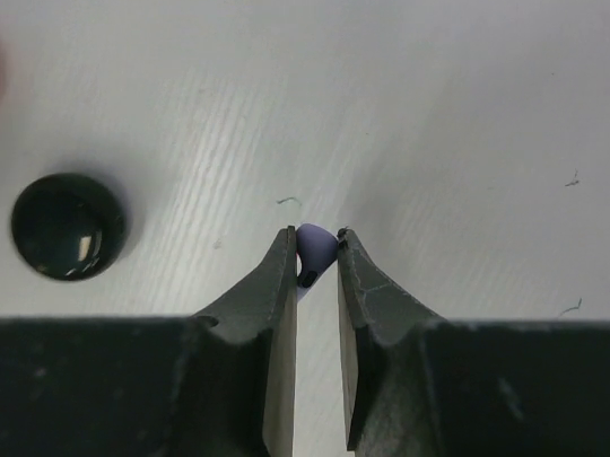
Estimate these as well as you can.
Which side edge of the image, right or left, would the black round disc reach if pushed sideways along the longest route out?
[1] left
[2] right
[2] right
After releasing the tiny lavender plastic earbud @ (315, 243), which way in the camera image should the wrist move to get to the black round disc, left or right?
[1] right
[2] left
[2] left
